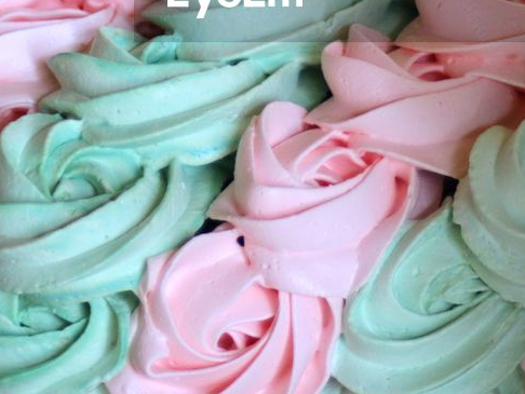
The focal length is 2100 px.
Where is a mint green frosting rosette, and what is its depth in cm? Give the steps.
Location: (170, 99)
Opposite edges: (49, 96), (320, 102)
Span in the image = √((320 - 49)² + (102 - 96)²) = 271 px
Physical span ≈ 4.5 cm
Distance = focal length × physical span / span in the image = 2100 × 4.5 / 271 = 34.9 cm
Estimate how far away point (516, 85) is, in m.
0.346
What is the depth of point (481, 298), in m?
0.338
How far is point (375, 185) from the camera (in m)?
0.339
